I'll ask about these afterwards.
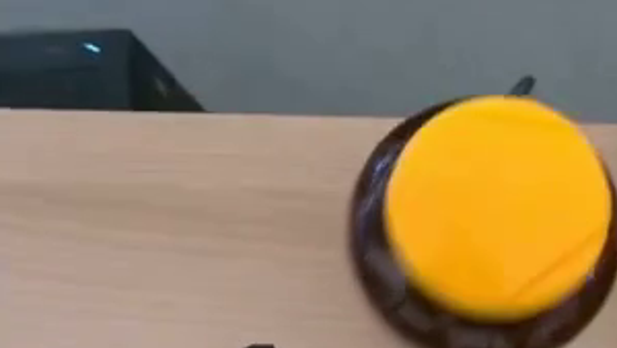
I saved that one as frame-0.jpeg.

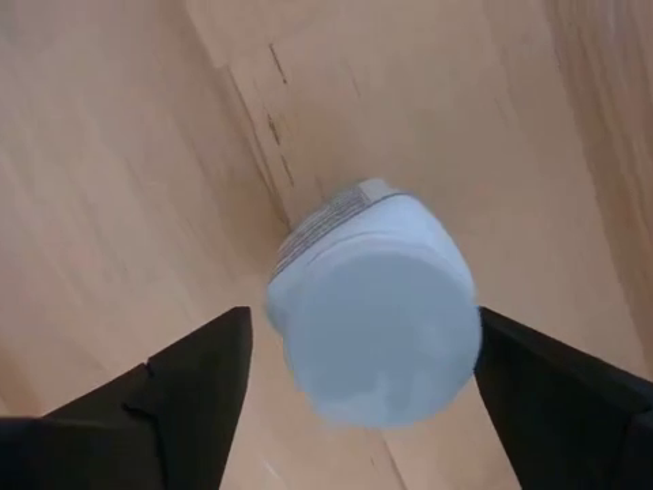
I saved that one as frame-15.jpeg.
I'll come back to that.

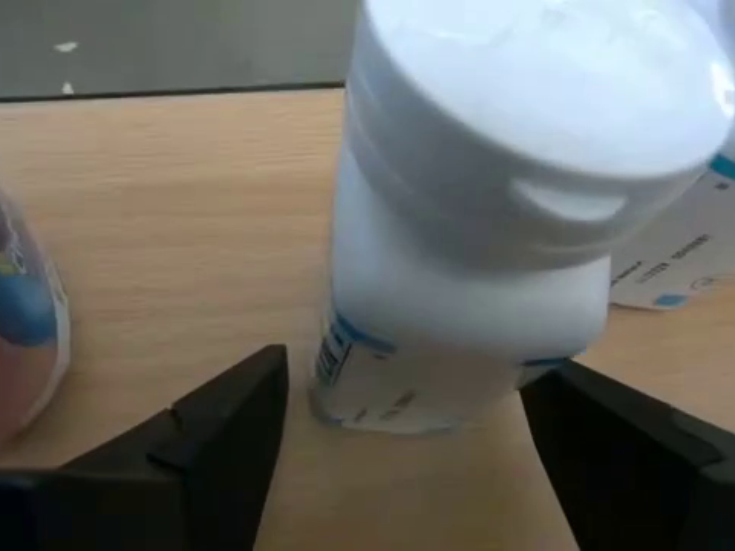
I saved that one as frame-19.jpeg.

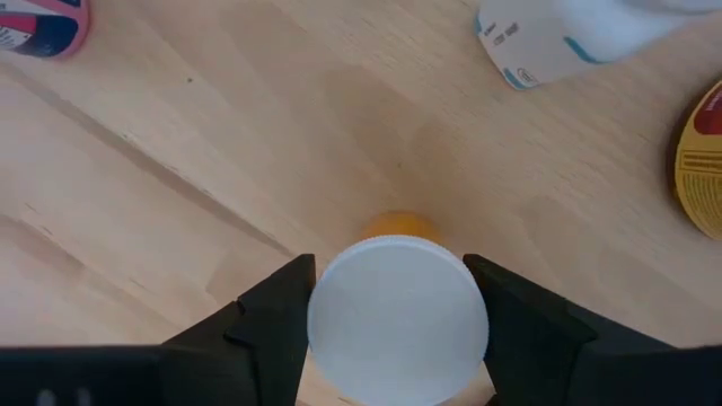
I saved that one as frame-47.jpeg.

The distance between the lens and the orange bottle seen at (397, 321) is 9 cm.
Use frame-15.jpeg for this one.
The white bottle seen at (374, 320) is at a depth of 9 cm.
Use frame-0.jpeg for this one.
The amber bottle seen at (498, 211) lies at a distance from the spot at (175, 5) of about 135 cm.
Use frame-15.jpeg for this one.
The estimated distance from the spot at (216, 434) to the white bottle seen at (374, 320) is 4 cm.
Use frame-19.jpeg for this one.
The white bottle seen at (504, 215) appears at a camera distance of 5 cm.
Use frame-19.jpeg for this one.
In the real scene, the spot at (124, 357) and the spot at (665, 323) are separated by 14 cm, point to point.
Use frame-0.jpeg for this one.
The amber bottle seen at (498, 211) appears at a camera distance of 13 cm.
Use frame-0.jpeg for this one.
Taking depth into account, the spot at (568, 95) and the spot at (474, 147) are 122 cm apart.
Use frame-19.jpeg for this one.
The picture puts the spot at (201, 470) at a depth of 6 cm.
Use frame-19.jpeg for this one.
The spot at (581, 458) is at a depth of 8 cm.
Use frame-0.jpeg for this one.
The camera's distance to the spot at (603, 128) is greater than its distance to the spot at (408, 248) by 14 cm.
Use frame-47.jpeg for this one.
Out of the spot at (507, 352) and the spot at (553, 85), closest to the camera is the spot at (507, 352).
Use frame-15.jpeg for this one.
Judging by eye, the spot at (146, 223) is 16 cm from the camera.
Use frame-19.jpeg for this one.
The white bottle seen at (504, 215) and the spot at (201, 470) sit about 5 cm from each other.
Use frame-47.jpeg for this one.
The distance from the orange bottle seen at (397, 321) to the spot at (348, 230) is 7 cm.
